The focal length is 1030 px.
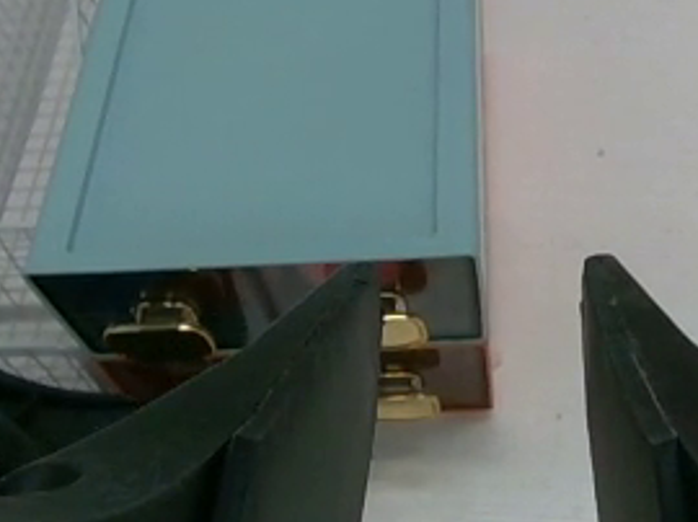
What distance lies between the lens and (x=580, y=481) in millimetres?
462

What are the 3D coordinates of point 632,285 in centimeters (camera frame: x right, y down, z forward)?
(3.6, 0.3, 12.7)

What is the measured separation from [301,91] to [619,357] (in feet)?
1.060

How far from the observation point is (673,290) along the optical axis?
501 millimetres

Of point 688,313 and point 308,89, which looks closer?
point 308,89

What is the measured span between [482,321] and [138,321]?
129 mm

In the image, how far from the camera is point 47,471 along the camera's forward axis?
0.274 feet

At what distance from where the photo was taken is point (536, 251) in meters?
0.525

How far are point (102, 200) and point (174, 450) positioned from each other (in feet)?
1.057

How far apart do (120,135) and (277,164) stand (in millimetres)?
64

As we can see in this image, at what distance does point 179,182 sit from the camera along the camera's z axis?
396mm

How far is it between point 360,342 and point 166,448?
0.146 feet

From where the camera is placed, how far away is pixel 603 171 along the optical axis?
1.780ft

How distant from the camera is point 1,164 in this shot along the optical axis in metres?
0.609

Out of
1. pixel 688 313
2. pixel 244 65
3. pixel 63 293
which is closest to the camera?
pixel 63 293

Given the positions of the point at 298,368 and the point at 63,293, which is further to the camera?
the point at 63,293

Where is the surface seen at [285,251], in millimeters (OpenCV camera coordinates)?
(-21, -4, 374)

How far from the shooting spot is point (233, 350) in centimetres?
42.9

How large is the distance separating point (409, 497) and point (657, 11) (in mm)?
327

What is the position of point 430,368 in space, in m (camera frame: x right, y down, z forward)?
(0.035, 0.045, 0.438)

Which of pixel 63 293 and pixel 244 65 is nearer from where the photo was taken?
pixel 63 293

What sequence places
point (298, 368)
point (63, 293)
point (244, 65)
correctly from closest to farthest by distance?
point (298, 368), point (63, 293), point (244, 65)

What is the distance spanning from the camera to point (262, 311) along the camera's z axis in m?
0.403
